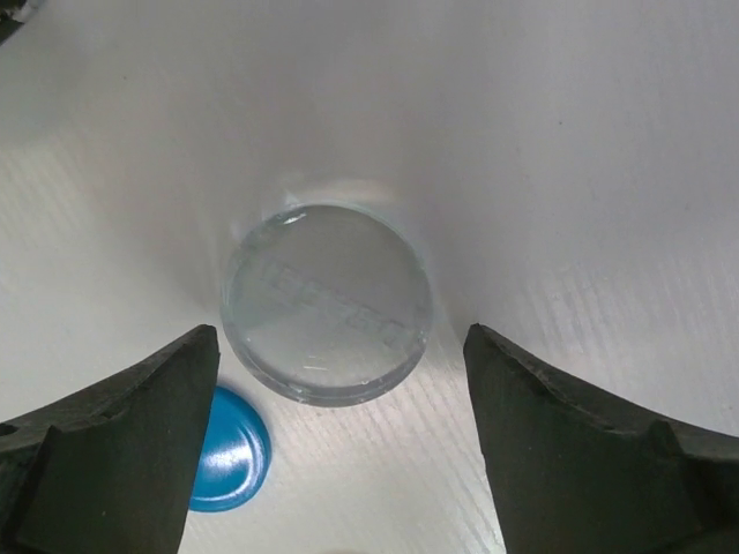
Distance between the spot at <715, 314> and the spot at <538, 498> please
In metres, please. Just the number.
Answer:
0.090
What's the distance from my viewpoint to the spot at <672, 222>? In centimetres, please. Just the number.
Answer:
13.9
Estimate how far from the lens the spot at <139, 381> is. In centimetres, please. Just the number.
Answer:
9.5
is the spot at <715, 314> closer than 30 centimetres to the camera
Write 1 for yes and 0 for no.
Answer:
1
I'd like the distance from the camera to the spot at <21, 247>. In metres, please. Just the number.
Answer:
0.155
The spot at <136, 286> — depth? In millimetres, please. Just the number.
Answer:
156
